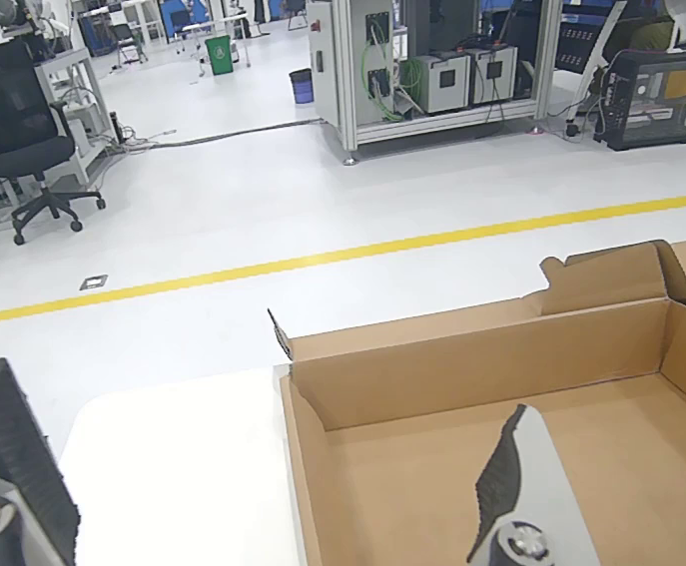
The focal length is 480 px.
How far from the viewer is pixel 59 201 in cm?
292.1

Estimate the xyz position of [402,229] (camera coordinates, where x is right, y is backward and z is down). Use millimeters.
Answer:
(270, -2379, -241)

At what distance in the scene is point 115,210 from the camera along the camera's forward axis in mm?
3012

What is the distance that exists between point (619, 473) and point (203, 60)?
23.064 feet

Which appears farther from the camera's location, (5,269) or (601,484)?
(5,269)

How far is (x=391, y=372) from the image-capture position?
0.396 meters

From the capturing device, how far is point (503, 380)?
1.353 ft

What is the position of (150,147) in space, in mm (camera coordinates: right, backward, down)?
(-1588, -4016, -1136)

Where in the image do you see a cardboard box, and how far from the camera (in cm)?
(487,367), 40.8 cm

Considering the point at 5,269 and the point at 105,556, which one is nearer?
the point at 105,556

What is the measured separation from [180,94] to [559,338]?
5653mm

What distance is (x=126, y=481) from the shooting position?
0.361 m

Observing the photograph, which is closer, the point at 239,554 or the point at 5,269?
the point at 239,554

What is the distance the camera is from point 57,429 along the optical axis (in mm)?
1396

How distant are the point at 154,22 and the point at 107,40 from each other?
25.38 inches

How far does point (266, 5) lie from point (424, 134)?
4.115 meters

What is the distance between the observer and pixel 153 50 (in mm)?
6507

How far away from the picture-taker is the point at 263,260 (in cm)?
225.7
